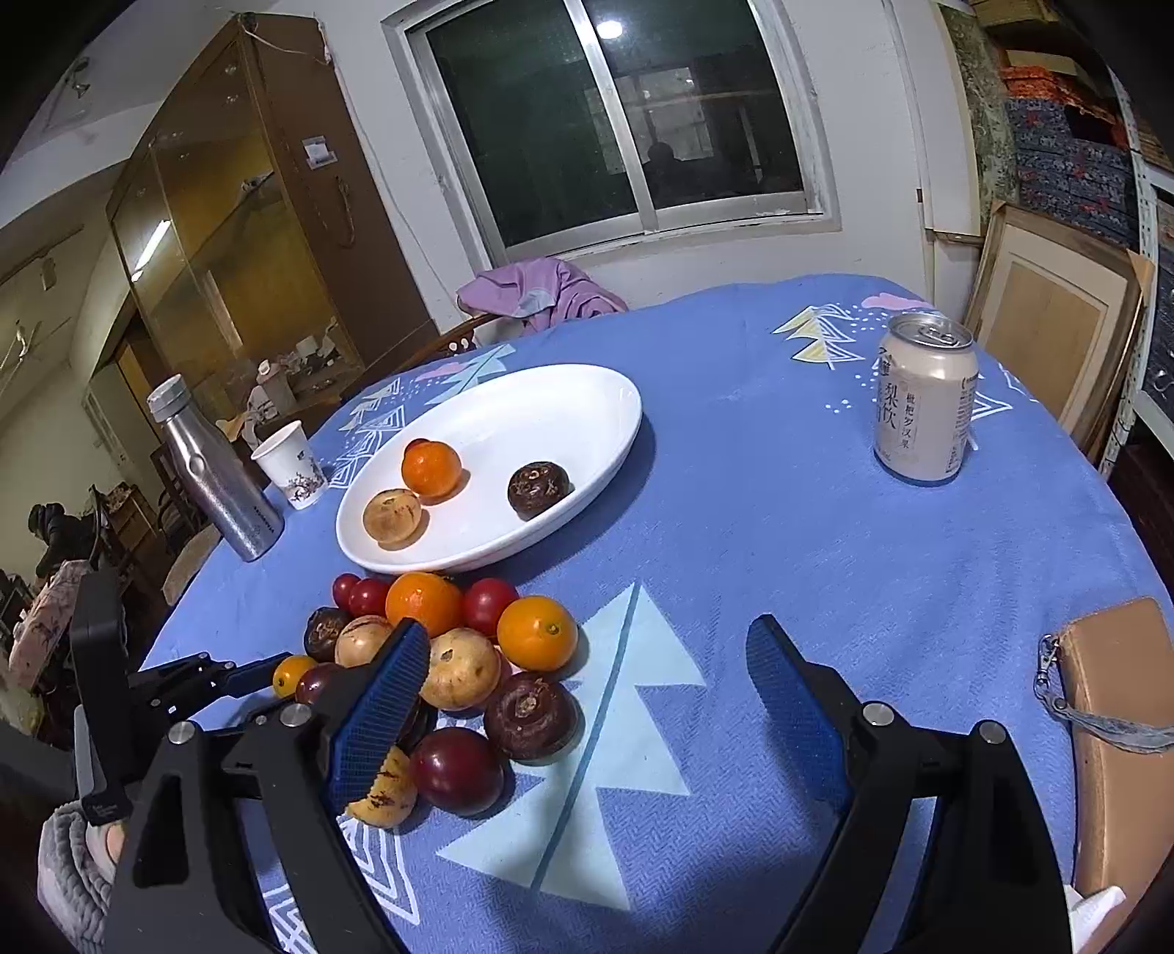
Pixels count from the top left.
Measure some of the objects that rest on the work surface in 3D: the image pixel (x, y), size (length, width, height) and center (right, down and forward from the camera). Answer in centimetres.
1. red grape: [456, 769]; [3.6, 3.0, 3.5]; [-5.0, 12.5, 15.3] cm

